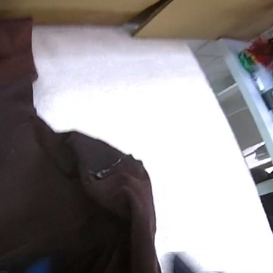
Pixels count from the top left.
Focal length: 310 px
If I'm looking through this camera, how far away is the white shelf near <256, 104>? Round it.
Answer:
Close to 43 centimetres.
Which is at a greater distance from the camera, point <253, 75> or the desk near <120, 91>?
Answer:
Point <253, 75>, it's more distant.
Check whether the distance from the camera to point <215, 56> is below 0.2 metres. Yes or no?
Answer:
no
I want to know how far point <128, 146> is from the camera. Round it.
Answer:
I'd estimate 26 centimetres.
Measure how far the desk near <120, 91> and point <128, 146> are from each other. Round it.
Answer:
The distance is about 5 centimetres.
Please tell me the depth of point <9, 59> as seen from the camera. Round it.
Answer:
Roughly 19 centimetres.
